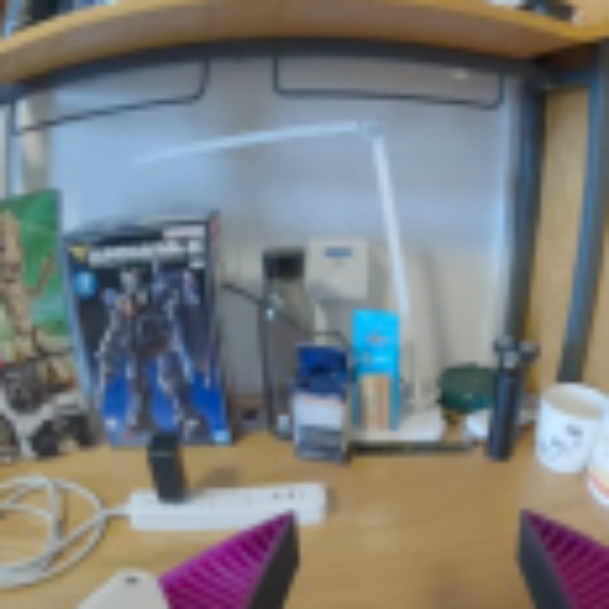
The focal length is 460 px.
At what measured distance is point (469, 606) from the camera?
0.327 meters

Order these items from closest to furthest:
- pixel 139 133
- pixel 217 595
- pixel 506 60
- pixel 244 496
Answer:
1. pixel 217 595
2. pixel 244 496
3. pixel 506 60
4. pixel 139 133

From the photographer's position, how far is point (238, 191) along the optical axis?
0.681 m

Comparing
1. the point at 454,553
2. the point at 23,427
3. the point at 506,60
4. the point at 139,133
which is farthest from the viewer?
the point at 139,133

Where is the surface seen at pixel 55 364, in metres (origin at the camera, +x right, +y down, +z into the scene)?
(-0.353, 0.074, 0.564)

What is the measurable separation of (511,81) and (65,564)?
2.967 ft

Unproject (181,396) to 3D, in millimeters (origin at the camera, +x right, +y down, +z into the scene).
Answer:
(-165, 115, 578)

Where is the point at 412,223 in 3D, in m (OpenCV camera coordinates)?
(0.166, -0.131, 0.706)

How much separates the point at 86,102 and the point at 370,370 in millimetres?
605

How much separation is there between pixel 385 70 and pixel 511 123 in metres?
0.221

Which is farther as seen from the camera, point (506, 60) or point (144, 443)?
point (144, 443)

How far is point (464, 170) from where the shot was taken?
0.684 metres

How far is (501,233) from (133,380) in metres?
0.611

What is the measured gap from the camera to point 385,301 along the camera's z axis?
2.426 ft

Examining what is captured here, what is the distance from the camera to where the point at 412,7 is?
1.228 ft

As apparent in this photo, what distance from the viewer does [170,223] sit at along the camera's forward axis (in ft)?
1.661

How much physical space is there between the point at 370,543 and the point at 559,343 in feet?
1.379

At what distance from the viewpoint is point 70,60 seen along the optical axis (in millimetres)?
473

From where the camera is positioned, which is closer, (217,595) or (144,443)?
(217,595)

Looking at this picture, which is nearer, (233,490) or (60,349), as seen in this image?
(233,490)

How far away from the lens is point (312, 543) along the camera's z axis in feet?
1.406

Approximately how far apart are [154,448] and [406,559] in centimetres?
27.9

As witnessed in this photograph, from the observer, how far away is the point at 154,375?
0.566 meters
